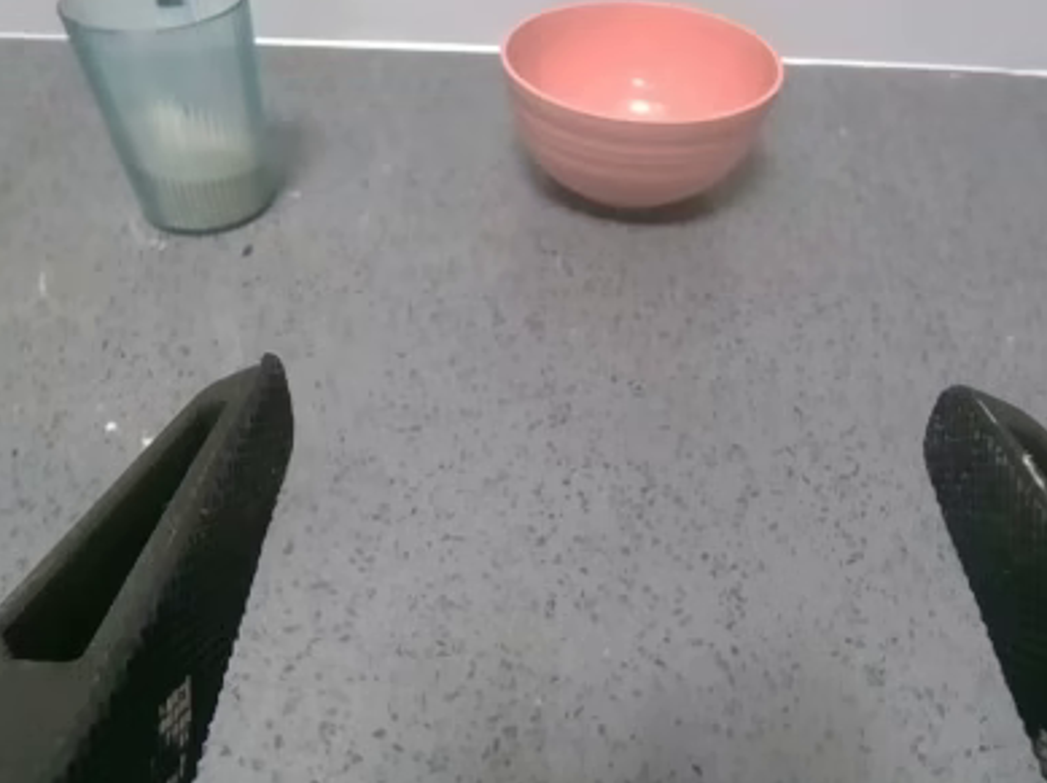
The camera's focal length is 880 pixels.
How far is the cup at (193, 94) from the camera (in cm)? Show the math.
Real size ~ 7.4 cm
Edge pixels: (100, 108), (257, 86)
Size in pixels = sqrt((257 - 100)**2 + (108 - 86)**2) = 159 px
Distance = focal length * real size / size in pixels = 880 * 7.4 / 159 = 41.0 cm
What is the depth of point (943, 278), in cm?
44.7
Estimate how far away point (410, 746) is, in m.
0.261
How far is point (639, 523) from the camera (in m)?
0.326
